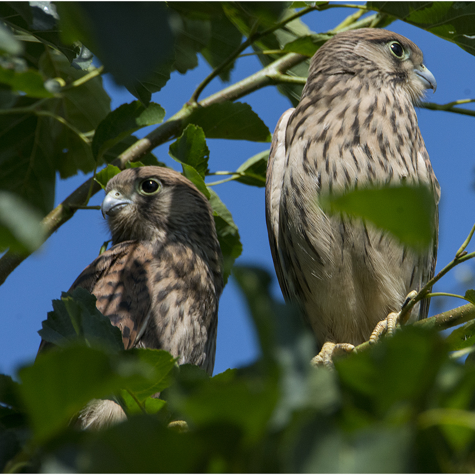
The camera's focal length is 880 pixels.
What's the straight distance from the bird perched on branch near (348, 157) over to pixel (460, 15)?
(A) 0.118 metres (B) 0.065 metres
(A) 0.118 metres
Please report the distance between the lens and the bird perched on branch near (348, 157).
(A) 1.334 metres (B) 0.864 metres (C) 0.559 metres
(C) 0.559 metres
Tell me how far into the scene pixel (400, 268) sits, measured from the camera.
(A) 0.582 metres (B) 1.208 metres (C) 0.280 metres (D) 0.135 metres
(A) 0.582 metres
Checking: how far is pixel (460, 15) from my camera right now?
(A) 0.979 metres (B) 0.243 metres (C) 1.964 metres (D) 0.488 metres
(D) 0.488 metres
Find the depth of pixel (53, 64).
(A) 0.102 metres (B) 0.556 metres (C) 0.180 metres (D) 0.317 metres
(B) 0.556 metres
